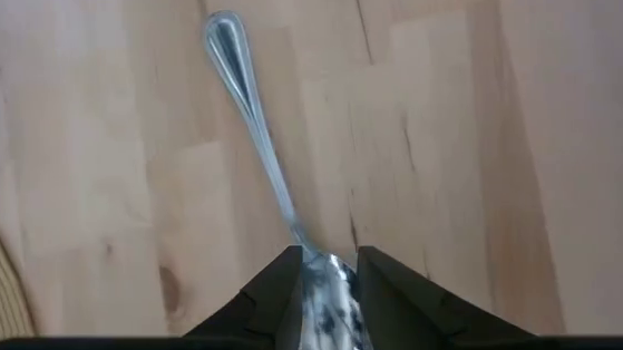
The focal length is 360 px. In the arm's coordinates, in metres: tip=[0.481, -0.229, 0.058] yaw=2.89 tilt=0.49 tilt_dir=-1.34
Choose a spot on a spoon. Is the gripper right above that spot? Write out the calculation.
Spoon: at (334, 318)
Spot straight below the gripper: (348, 249)
Offset right in the image ~ -0.003 m
Offset up in the image ~ -0.027 m
Image right, in the arm's axes = (cos(yaw), sin(yaw)) = (cos(2.89), sin(2.89)) = (-0.969, 0.249)
Image up, in the arm's axes = (-sin(yaw), cos(yaw)) = (-0.249, -0.969)
Move = offset right * image right + offset up * image up = -0.003 * (-0.969, 0.249) + (-0.027) * (-0.249, -0.969) = (0.010, 0.025) m
Goal = tip + move = (0.481, -0.229) + (0.010, 0.025) = (0.491, -0.204) m
Length of the move = sqrt(0.010**2 + 0.025**2) = 0.027 m
Lined up (within 0.02 m)? 0.027 >= 0.02, so no
